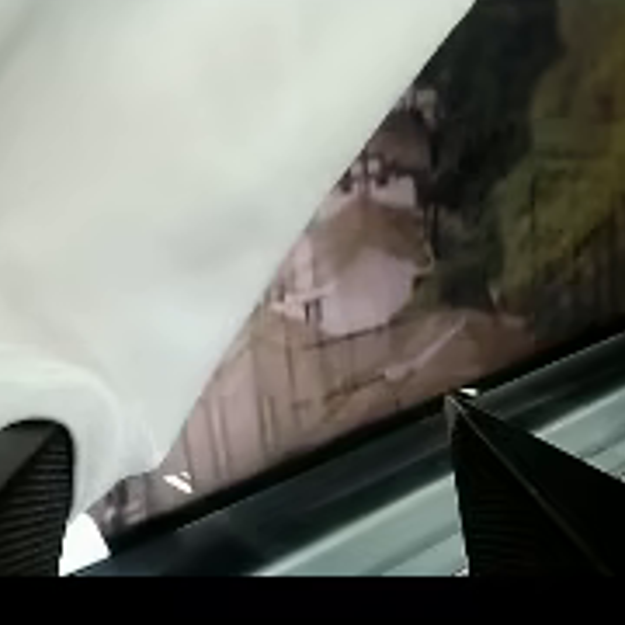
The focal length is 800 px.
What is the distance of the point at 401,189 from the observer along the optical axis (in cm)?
21.5

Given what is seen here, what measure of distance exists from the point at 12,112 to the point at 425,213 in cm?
11.4

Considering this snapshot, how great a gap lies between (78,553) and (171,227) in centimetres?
7.8

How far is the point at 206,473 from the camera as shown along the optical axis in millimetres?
198

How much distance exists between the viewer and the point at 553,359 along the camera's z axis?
27.0 centimetres

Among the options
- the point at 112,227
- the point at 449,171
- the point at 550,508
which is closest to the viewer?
the point at 550,508

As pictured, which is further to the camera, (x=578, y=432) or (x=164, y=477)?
(x=578, y=432)

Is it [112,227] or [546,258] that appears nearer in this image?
[112,227]

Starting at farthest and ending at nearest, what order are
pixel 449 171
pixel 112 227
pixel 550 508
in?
pixel 449 171 > pixel 112 227 > pixel 550 508

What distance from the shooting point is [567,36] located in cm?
24.0

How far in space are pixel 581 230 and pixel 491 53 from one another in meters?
0.071

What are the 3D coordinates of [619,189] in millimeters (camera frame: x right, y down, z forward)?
(101, -40, 270)

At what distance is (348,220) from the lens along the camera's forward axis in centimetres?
20.7

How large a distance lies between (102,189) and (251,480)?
0.287 feet

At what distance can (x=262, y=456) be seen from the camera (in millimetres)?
207

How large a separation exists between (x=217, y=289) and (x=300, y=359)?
3.6 centimetres

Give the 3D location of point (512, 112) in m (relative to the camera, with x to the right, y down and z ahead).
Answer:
(0.057, -0.057, 0.233)

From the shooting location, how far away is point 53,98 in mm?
154

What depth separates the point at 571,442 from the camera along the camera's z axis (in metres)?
0.289

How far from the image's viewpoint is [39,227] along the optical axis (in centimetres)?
15.6

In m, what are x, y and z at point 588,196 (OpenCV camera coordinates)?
(0.088, -0.037, 0.261)

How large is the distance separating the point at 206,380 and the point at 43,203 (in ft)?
0.190
